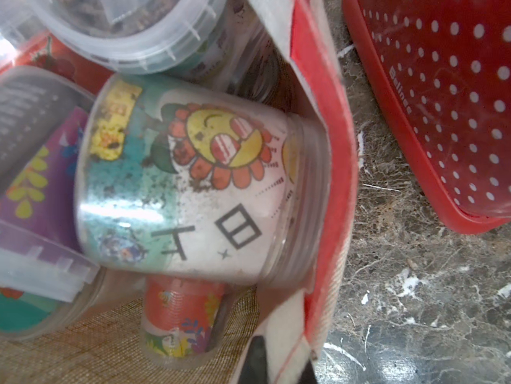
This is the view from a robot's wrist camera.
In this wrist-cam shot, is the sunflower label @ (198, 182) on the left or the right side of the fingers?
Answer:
Left.
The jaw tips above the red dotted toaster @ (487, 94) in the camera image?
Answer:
No.
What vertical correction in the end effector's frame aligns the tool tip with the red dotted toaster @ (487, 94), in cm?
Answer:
Up: 7.4cm.
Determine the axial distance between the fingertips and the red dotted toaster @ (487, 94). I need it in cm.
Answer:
9.3cm.
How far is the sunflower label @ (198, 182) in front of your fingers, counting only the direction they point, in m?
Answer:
0.019m.
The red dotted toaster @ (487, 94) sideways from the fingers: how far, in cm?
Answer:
Right: 11.7cm.
